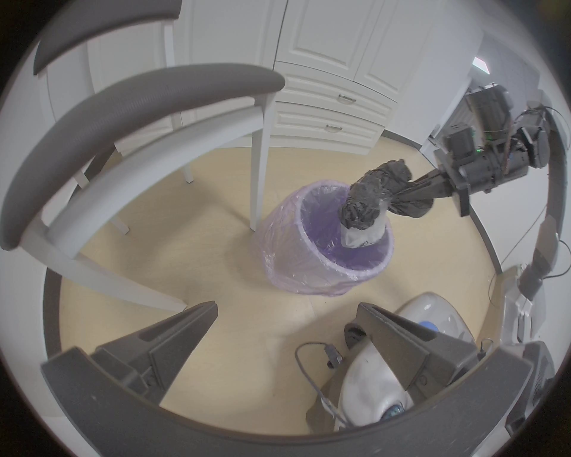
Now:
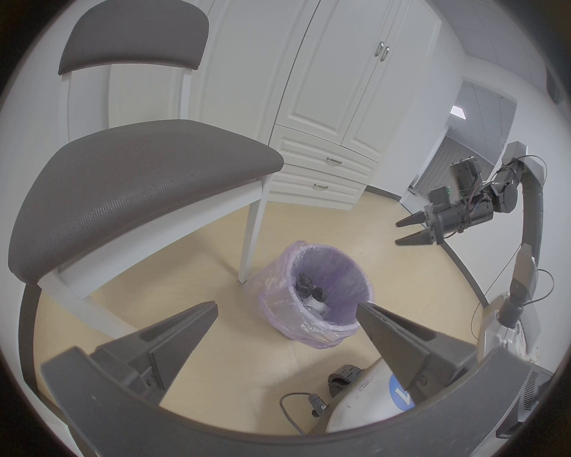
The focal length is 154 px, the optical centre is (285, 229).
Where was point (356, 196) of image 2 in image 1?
[373, 139]
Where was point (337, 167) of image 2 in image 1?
[351, 106]
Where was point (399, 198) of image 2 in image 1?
[419, 147]
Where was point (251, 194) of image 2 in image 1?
[250, 121]
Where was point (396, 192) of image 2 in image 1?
[416, 139]
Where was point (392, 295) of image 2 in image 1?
[410, 245]
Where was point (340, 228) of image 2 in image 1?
[356, 173]
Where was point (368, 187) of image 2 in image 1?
[385, 132]
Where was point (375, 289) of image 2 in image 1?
[393, 238]
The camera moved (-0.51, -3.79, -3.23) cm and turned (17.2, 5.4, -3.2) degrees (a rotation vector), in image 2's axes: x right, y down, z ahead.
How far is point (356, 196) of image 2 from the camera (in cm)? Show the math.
Match in image 1: (373, 139)
Lens distortion: too large to triangulate
Estimated depth ~ 112.8 cm
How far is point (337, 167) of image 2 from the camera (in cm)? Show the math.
Match in image 1: (351, 106)
Lens distortion: too large to triangulate
Estimated depth ~ 88.8 cm
